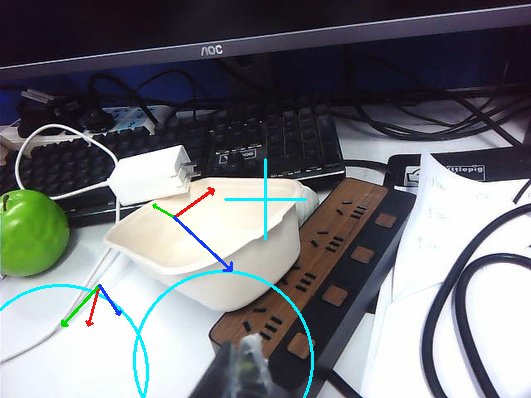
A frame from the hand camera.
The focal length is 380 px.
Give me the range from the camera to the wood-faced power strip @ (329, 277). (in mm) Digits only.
267
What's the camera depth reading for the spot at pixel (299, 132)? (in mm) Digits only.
415
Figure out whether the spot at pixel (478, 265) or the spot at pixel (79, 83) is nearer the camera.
spot at pixel (478, 265)
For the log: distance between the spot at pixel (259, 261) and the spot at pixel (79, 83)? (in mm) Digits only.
495
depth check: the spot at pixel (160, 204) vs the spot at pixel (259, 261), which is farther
spot at pixel (160, 204)
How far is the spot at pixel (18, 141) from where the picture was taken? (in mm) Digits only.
534
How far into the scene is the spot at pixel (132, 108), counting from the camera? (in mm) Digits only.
578
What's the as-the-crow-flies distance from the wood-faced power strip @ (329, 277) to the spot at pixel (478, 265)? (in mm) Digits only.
119
